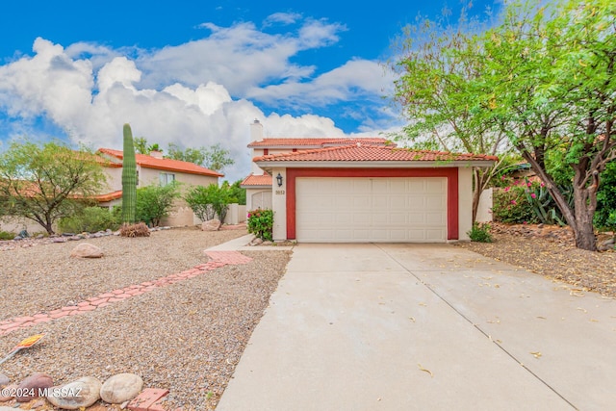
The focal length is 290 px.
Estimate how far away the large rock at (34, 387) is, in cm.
211.5
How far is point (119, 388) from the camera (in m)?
2.10
